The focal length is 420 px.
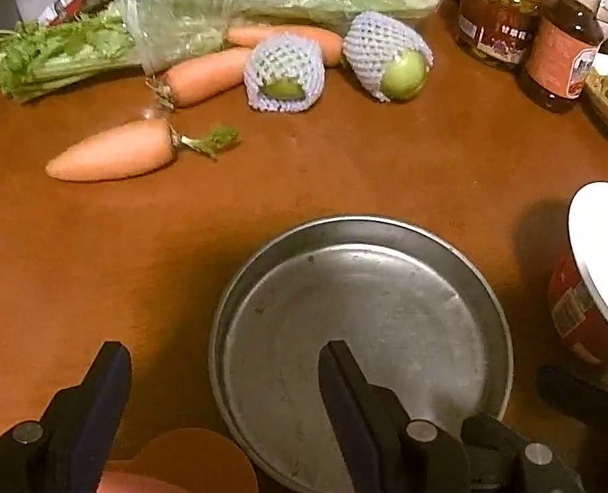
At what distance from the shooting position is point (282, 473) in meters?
0.152

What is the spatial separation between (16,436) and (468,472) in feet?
0.300

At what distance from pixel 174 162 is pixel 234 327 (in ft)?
0.412

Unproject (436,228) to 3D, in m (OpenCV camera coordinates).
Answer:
(0.080, -0.011, 0.241)

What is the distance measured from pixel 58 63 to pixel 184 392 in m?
0.267

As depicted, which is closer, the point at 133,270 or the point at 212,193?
the point at 133,270

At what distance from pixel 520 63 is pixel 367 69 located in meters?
0.191

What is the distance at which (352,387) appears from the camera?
0.099 metres

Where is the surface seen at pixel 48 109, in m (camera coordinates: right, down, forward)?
(-0.212, -0.118, 0.291)

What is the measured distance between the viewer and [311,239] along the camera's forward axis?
0.213 metres

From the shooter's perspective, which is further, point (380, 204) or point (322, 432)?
point (380, 204)

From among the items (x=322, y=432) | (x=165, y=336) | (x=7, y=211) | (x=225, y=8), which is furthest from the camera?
(x=225, y=8)

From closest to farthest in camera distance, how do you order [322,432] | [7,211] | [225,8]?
[322,432] → [7,211] → [225,8]

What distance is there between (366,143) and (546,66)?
197 millimetres

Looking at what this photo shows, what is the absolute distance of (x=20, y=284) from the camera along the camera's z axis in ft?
0.654

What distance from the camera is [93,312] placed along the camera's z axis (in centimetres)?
19.5

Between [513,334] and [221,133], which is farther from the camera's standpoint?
[221,133]

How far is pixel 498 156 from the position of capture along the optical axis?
0.931 feet

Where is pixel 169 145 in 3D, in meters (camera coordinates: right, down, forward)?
(-0.080, -0.062, 0.237)

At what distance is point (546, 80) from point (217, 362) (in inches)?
13.84

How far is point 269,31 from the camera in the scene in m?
0.287

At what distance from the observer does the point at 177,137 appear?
0.798 feet

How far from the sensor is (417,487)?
68 mm
